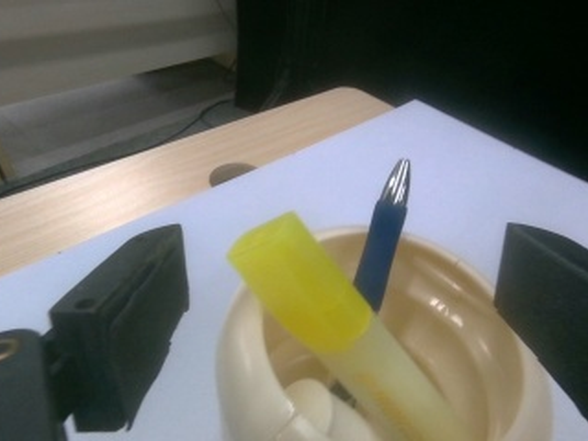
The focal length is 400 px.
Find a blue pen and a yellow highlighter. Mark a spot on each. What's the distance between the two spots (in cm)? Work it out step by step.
Blue pen: at (381, 248), depth ~ 13.9 cm
Yellow highlighter: at (304, 291), depth ~ 10.8 cm
Offset in the image plane ~ 2.8 cm
Depth offset = 13.9 - 10.8 = 3.1 cm
Distance = sqrt(offset in the image plane**2 + depth offset**2) = sqrt(2.8**2 + 3.1**2) = 4.2 cm
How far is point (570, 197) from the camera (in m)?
0.358
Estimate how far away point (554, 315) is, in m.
0.077
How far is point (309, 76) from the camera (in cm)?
132.7
